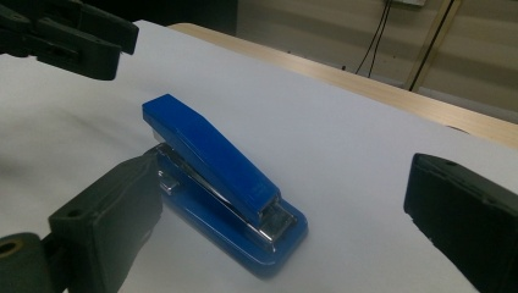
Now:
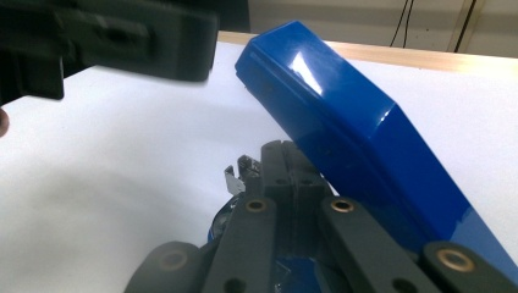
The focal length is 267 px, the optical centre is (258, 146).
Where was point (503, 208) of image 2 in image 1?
[324, 174]
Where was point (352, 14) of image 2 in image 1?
[331, 30]
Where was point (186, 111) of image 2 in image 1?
[144, 86]
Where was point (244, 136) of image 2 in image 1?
hidden
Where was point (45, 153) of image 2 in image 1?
[24, 99]
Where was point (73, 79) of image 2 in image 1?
hidden
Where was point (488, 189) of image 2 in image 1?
[322, 163]
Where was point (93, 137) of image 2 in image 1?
[65, 94]
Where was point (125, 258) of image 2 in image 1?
[76, 172]
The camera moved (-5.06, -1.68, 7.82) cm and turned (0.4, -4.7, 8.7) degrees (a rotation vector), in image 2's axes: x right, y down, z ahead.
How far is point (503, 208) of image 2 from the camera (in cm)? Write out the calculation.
In image 1: (324, 174)
Lens distortion: small
With the camera's turn undone = (324, 174) rotated by (-0.4, 4.7, -8.7) degrees = (351, 164)
Disparity in x = 351 - 503 = -152 px
Pixels from centre = 351 - 258 = 93 px
Depth = (focal length × move right - pixels from centre × move ahead) / disparity = (267 × (-5.06) - 93 × 7.82) / (-152) = (-1351.02 - 727.26) / (-152) = -2078.28 / (-152) = 13.7 cm
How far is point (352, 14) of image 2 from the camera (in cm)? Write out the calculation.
In image 1: (331, 30)
Lens distortion: small
With the camera's turn undone = (331, 30) rotated by (-0.4, 4.7, -8.7) degrees = (336, 18)
Disparity in x = 336 - 352 = -16 px
Pixels from centre = 336 - 258 = 78 px
Depth = (focal length × move right - pixels from centre × move ahead) / disparity = (267 × (-5.06) - 78 × 7.82) / (-16) = (-1351.02 - 609.96) / (-16) = -1960.98 / (-16) = 122.6 cm
